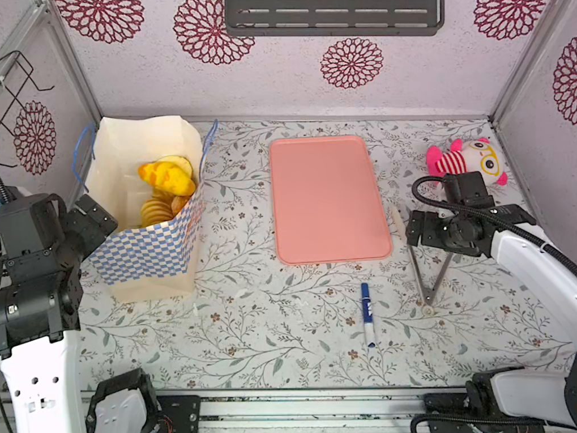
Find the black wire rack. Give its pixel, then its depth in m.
(10, 77), 0.829 m
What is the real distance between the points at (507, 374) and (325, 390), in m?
0.316
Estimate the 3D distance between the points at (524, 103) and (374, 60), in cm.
44.5
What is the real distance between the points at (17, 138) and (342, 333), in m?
0.802
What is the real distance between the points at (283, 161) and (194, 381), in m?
0.567
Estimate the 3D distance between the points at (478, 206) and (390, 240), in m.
0.329
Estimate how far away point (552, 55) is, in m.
1.050
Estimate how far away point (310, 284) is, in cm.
92.0
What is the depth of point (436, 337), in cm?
84.7
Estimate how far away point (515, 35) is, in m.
1.082
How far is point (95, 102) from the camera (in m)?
1.219
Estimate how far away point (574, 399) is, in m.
0.460
